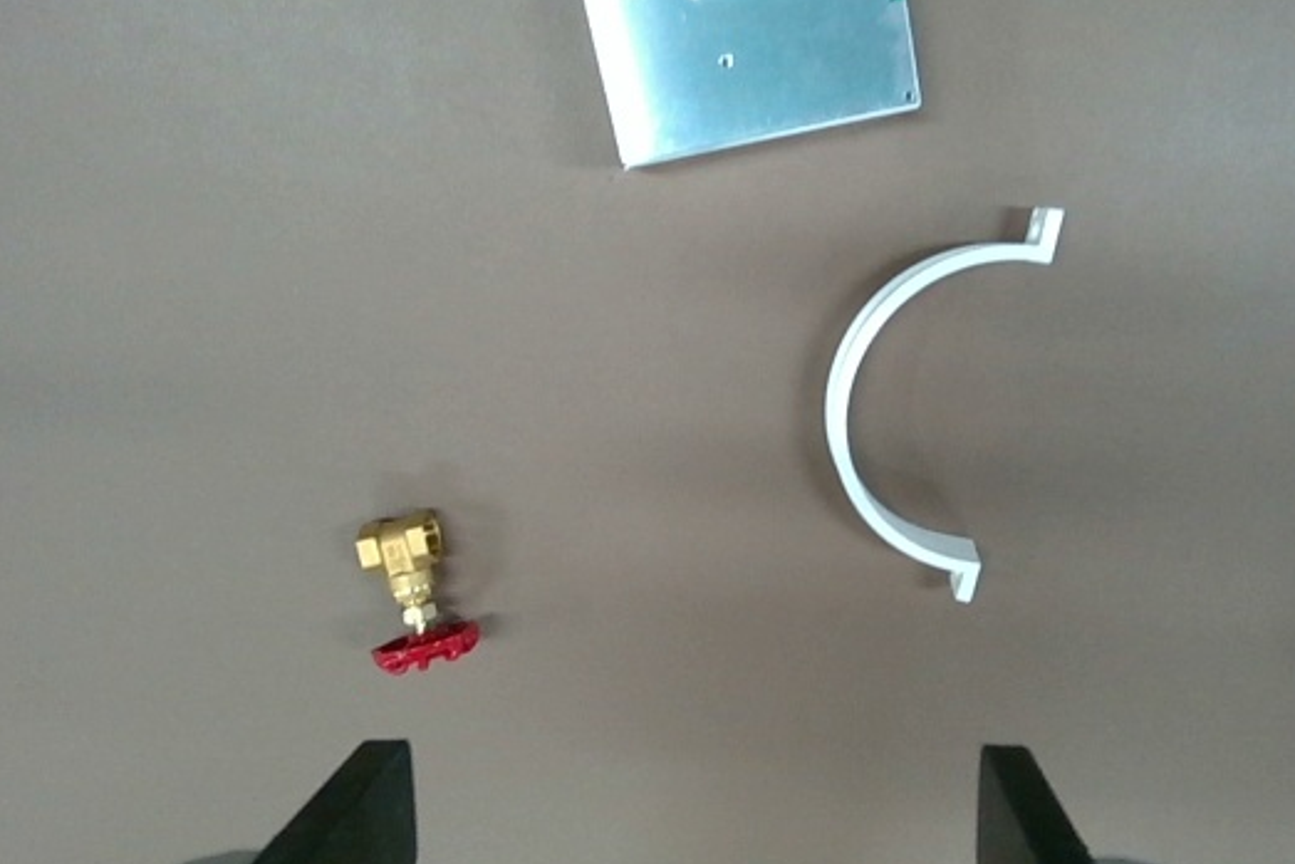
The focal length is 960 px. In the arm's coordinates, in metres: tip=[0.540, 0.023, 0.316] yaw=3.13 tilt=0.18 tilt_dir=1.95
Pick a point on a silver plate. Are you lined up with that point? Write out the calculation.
Silver plate: pixel (744, 3)
Spot straight below the gripper: (687, 394)
Error right in the image: about 0.030 m
Error up in the image: about 0.172 m
Image right, in the arm's axes = (cos(yaw), sin(yaw)) = (cos(3.13), sin(3.13)) = (-1.000, 0.012)
Image up, in the arm's axes = (-sin(yaw), cos(yaw)) = (-0.012, -1.000)
Move = error right * image right + error up * image up = 0.030 * (-1.000, 0.012) + 0.172 * (-0.012, -1.000) = (-0.032, -0.172) m
New position = tip + move = (0.540, 0.023) + (-0.032, -0.172) = (0.508, -0.149) m
Length of the move = sqrt((-0.032)^2 + (-0.172)^2) = 0.175 m
Lined up (within 0.02 m)? 0.175 >= 0.02, so no
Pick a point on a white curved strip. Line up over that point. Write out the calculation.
White curved strip: pixel (949, 553)
Spot straight below the gripper: (687, 394)
Error right in the image: about 0.129 m
Error up in the image: about -0.084 m
Image right, in the arm's axes = (cos(yaw), sin(yaw)) = (cos(3.13), sin(3.13)) = (-1.000, 0.012)
Image up, in the arm's axes = (-sin(yaw), cos(yaw)) = (-0.012, -1.000)
Move = error right * image right + error up * image up = 0.129 * (-1.000, 0.012) + (-0.084) * (-0.012, -1.000) = (-0.128, 0.086) m
New position = tip + move = (0.540, 0.023) + (-0.128, 0.086) = (0.412, 0.109) m
Length of the move = sqrt((-0.128)^2 + 0.086^2) = 0.154 m
Lined up already (within 0.02 m)? 0.154 >= 0.02, so no
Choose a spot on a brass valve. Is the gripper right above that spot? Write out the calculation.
Brass valve: pixel (404, 548)
Spot straight below the gripper: (687, 394)
Error right in the image: about -0.140 m
Error up in the image: about -0.067 m
Image right, in the arm's axes = (cos(yaw), sin(yaw)) = (cos(3.13), sin(3.13)) = (-1.000, 0.012)
Image up, in the arm's axes = (-sin(yaw), cos(yaw)) = (-0.012, -1.000)
Move = error right * image right + error up * image up = -0.140 * (-1.000, 0.012) + (-0.067) * (-0.012, -1.000) = (0.141, 0.065) m
New position = tip + move = (0.540, 0.023) + (0.141, 0.065) = (0.681, 0.088) m
Length of the move = sqrt(0.141^2 + 0.065^2) = 0.155 m
Lined up (within 0.02 m)? 0.155 >= 0.02, so no
